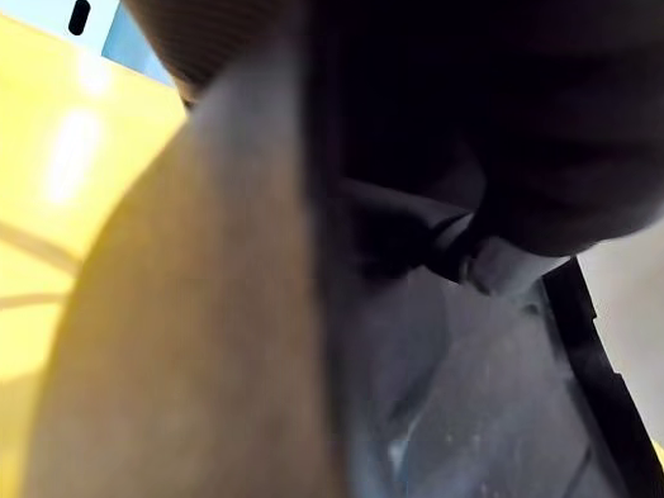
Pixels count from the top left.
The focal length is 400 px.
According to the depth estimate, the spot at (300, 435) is five centimetres from the camera.
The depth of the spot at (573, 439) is fifteen centimetres.
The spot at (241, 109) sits six centimetres from the camera.
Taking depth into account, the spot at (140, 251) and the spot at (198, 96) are three centimetres apart.
